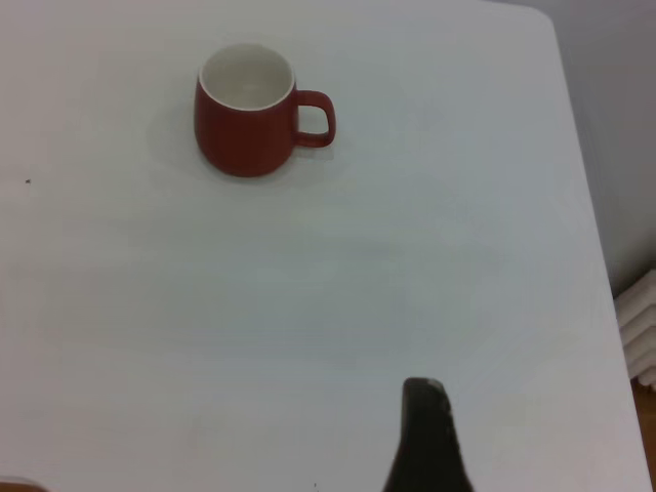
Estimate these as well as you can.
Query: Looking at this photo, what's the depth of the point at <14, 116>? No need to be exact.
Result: The point at <14, 116> sits about 58 centimetres away.
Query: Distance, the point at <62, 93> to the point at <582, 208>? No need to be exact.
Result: Around 51 centimetres.
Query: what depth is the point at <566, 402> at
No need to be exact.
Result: The depth is 50 centimetres.
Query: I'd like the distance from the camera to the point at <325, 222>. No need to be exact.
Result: Its depth is about 56 centimetres.
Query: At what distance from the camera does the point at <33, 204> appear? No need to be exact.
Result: Close to 54 centimetres.
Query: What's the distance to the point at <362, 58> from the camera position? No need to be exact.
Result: 67 centimetres, roughly.
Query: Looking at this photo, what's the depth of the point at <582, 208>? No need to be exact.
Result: Looks like 60 centimetres.
